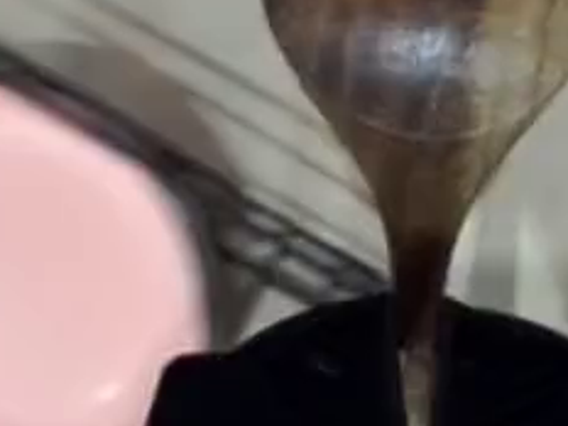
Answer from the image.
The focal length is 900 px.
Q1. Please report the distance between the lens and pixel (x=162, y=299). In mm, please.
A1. 376

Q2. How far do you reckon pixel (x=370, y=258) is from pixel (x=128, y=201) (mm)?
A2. 101

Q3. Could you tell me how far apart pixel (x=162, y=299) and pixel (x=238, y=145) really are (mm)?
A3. 73

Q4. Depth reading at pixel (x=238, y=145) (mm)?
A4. 393

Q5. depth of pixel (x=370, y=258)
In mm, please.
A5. 381

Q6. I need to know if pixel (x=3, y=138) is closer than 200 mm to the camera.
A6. no

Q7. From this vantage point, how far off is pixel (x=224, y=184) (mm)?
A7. 397

